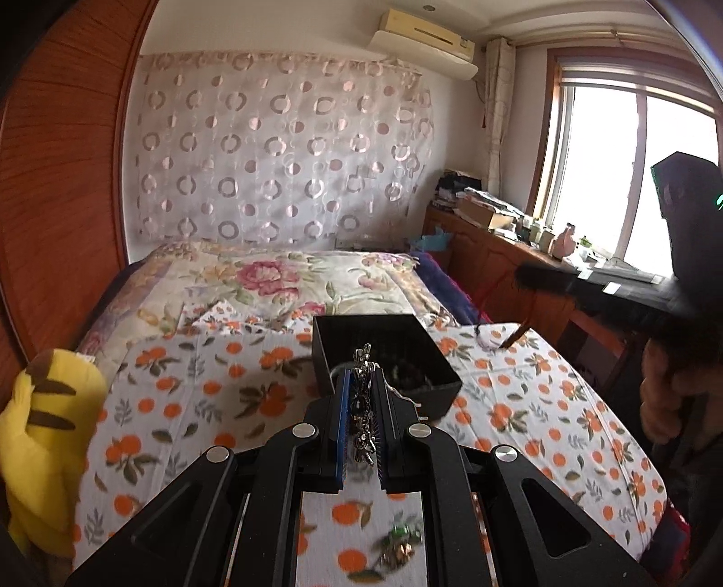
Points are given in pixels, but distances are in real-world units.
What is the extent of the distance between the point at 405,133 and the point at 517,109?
98.0 centimetres

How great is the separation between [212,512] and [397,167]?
2.26 m

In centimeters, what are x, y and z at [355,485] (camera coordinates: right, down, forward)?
(-0.5, 16.1, 19.5)

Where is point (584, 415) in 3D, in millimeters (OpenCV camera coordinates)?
(329, 174, 281)

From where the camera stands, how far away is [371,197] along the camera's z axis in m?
2.10

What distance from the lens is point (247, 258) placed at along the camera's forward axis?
1.23 m

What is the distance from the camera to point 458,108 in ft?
6.24

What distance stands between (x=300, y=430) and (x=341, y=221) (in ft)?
7.08

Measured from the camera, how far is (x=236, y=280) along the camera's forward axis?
1046 millimetres

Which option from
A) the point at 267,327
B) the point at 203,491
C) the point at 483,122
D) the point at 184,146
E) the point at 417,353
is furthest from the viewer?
the point at 483,122

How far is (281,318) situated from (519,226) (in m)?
1.72

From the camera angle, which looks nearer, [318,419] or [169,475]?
[318,419]

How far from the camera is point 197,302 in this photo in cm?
84.0

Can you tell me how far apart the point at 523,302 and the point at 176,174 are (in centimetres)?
242.4

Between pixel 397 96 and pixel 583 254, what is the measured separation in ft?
5.63

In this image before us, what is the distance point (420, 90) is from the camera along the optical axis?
1757mm

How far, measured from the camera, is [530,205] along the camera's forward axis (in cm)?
172.4

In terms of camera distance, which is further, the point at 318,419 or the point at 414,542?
the point at 414,542

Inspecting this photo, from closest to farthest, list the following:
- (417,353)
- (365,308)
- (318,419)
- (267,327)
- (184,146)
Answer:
1. (318,419)
2. (417,353)
3. (267,327)
4. (365,308)
5. (184,146)

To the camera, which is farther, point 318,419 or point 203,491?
point 318,419

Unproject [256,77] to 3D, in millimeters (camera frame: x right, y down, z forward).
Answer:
(-727, -1517, 1408)

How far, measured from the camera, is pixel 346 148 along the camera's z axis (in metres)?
1.87

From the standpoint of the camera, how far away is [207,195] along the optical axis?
170.4cm
